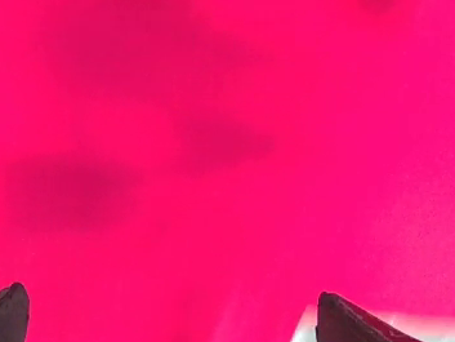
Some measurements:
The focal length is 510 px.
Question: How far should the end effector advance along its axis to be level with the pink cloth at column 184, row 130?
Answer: 9.2 cm in the pointing direction.

